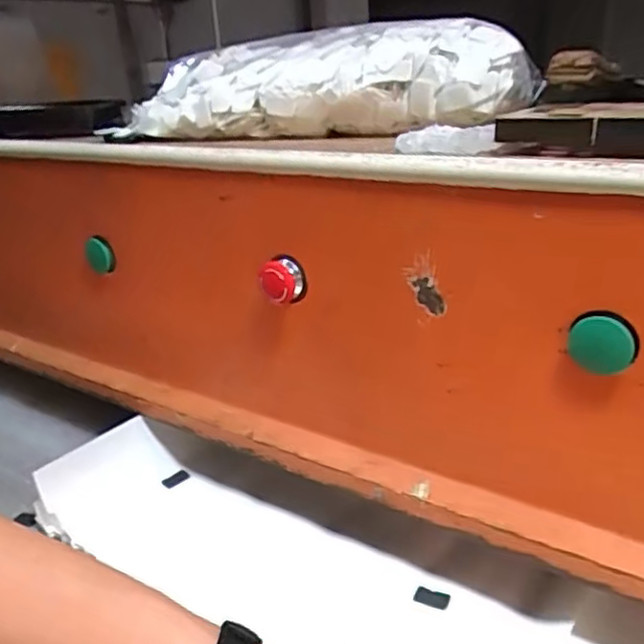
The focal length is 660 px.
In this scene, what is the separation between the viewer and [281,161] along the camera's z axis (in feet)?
1.72

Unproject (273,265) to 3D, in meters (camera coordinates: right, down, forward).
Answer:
(-0.041, -0.047, 0.553)

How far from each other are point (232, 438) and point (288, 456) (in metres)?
0.07

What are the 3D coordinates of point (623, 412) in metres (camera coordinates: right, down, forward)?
(0.200, 0.060, 0.438)

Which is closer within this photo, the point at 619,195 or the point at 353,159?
the point at 619,195

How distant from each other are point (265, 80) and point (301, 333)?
25.2cm

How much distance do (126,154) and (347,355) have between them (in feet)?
0.97

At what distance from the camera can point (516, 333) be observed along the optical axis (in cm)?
46.4

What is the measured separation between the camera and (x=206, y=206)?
0.60m

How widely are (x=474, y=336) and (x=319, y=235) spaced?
0.469 ft

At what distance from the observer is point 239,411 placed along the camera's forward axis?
661mm

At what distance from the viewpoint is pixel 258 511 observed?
67.9cm

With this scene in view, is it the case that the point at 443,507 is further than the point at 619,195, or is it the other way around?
the point at 443,507

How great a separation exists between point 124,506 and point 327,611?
0.792ft

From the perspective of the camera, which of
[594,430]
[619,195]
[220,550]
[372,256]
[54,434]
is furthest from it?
[54,434]

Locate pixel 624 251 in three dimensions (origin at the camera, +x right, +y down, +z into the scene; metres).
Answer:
(0.183, -0.043, 0.399)

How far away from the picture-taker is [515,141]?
48.7 centimetres

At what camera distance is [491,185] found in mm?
434

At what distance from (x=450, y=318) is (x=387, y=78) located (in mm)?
241

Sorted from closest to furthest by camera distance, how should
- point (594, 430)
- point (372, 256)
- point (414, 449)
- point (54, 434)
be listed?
1. point (594, 430)
2. point (372, 256)
3. point (414, 449)
4. point (54, 434)

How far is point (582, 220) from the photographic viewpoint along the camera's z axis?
413 mm

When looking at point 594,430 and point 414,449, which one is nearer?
point 594,430

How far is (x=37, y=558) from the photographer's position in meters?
0.35
